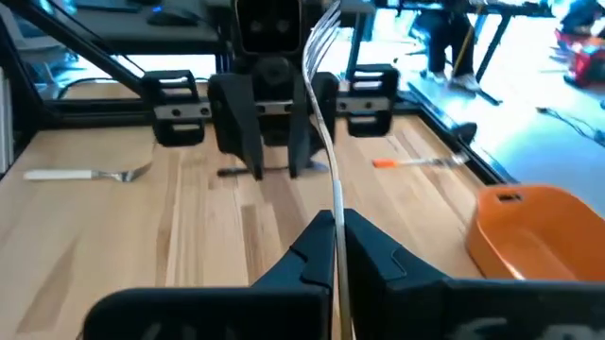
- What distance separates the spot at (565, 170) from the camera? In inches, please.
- Its depth is about 83.6 in.
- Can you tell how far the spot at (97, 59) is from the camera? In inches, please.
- I'd say 18.1 in.
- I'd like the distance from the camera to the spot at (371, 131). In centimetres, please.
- I'd estimate 25.7 cm.
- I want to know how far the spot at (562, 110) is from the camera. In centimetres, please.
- It's about 287.3 cm away.
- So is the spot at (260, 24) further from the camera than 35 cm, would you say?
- no
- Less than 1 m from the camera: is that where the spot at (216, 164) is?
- yes
